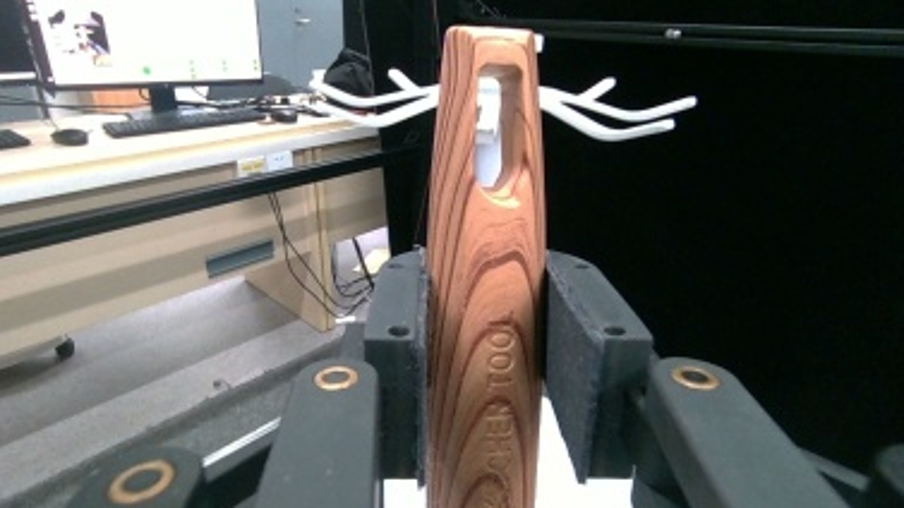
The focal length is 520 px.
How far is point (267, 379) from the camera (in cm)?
165.8
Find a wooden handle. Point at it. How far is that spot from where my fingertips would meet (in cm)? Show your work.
Where the fingertips would meet: pixel (473, 300), depth ~ 11.4 cm
Wooden handle: pixel (487, 219), depth ~ 9.3 cm
Forward = object depth - fingertip depth = 9.3 - 11.4 = -2.1 cm
Right of the fingertips ~ 0.1 cm
Down from the fingertips ~ -1.6 cm
Distance = sqrt(forward**2 + right**2 + down**2) = sqrt((-2.1)**2 + 0.1**2 + (-1.6)**2) = 2.6 cm
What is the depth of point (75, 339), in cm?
183.0
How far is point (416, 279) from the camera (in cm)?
9.6
